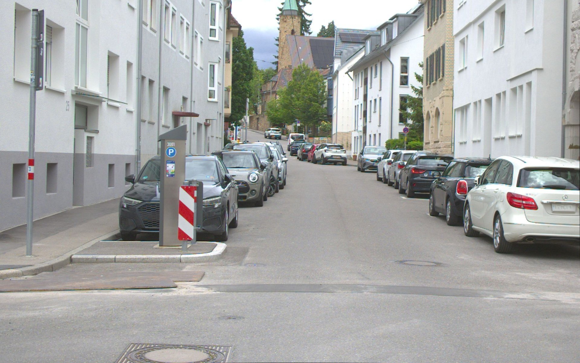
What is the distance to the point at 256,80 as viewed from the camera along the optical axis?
7605cm

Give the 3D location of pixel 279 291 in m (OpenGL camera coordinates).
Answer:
(-0.09, -1.21, -11.13)

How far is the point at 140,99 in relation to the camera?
28.3m

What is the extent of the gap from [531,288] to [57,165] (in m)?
10.8

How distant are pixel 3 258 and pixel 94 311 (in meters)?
4.47

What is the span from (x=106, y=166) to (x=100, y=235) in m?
7.24

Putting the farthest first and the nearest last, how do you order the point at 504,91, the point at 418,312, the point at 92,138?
1. the point at 504,91
2. the point at 92,138
3. the point at 418,312

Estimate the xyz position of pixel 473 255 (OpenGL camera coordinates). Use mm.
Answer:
(2873, -1196, -16028)

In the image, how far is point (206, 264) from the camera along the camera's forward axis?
547 inches

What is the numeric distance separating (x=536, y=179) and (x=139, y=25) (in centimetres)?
1432

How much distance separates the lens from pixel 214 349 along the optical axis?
25.4 feet

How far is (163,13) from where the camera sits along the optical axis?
33.0 metres

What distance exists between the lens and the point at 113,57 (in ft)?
79.6

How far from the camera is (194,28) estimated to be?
3999 cm

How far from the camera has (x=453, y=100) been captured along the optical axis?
170ft

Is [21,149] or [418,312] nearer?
[418,312]

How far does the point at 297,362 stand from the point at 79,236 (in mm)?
9828

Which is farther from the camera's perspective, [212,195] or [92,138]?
[92,138]

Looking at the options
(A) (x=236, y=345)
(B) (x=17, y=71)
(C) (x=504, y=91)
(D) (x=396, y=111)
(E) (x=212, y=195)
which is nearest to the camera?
(A) (x=236, y=345)

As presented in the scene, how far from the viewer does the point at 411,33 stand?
250 feet

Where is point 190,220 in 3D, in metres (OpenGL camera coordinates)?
(-1.35, -0.59, -14.36)

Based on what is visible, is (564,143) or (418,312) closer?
(418,312)

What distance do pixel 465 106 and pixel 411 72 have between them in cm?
3121
